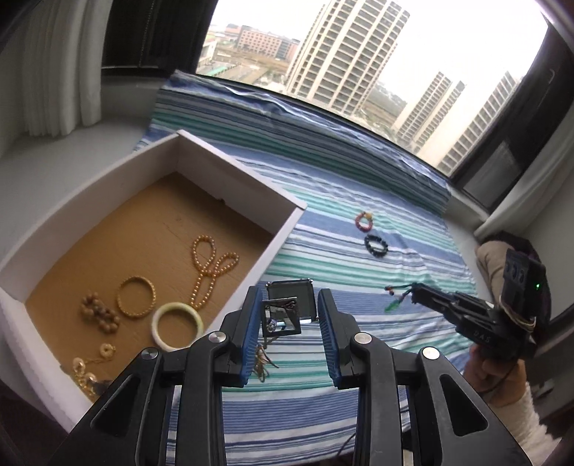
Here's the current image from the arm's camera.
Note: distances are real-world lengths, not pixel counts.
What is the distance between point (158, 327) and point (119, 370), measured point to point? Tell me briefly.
Around 9.5 cm.
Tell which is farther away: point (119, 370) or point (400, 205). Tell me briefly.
Point (400, 205), by depth.
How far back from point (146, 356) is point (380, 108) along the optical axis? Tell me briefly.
67.7 cm more distance.
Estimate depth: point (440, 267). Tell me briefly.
Roughly 64.7 cm.
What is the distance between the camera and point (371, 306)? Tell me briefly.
44.3 cm.
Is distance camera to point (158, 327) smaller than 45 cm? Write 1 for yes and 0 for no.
1
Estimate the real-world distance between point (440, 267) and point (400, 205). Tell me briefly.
~26.8 cm
